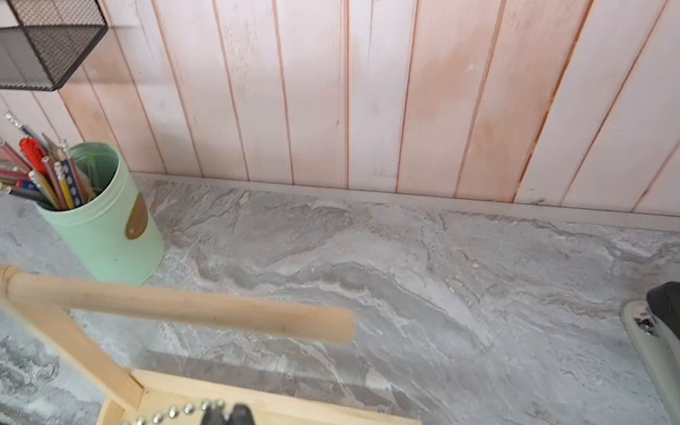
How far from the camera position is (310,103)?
1.738 feet

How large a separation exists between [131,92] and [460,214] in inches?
18.06

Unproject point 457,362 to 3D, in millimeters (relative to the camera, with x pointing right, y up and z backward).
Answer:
(109, -139, -481)

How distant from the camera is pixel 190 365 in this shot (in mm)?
470

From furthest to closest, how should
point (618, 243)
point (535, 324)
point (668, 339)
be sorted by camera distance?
point (618, 243), point (535, 324), point (668, 339)

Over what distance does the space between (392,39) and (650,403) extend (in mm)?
385

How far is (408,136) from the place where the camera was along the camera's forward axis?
552 millimetres

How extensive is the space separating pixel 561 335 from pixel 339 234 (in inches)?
9.48

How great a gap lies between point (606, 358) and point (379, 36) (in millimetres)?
361

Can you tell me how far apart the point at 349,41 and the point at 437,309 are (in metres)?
0.288

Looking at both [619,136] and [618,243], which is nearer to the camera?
[619,136]

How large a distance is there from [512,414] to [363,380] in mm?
131

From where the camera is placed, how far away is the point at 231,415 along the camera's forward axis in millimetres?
87

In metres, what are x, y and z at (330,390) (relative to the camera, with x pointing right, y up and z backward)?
(-0.016, -0.170, -0.462)

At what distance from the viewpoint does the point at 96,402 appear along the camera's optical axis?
1.445 feet

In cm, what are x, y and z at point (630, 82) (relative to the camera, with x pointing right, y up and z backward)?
(25.9, 11.5, -47.7)

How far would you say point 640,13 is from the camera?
432 millimetres

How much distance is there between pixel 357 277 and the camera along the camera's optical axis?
0.535m

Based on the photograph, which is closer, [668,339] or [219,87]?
[668,339]

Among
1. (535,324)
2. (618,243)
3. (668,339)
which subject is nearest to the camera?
(668,339)

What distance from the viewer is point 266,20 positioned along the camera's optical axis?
45.6cm

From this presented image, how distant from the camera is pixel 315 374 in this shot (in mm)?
470

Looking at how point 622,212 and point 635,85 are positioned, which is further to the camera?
point 622,212
